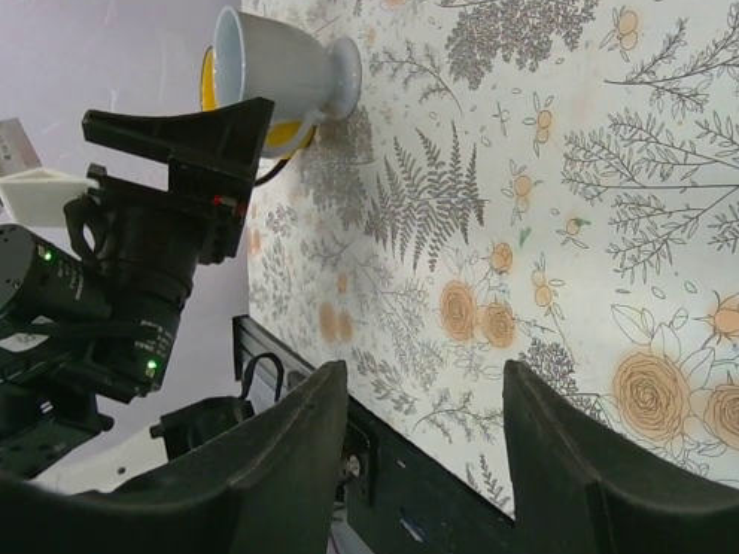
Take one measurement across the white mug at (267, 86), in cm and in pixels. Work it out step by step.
Real span ~ 11.0 cm
Edge pixels: (214, 72), (354, 109)
Apparent span = sqrt((354 - 214)**2 + (109 - 72)**2) = 145 px
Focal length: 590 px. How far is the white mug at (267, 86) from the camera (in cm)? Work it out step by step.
Depth = focal length * real span / apparent span = 590 * 11.0 / 145 = 44.8 cm
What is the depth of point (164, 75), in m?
0.707
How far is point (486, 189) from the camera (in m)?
0.344
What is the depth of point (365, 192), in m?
0.472
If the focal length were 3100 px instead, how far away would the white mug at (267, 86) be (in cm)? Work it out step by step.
Depth = focal length * real span / apparent span = 3100 * 11.0 / 145 = 235.2 cm
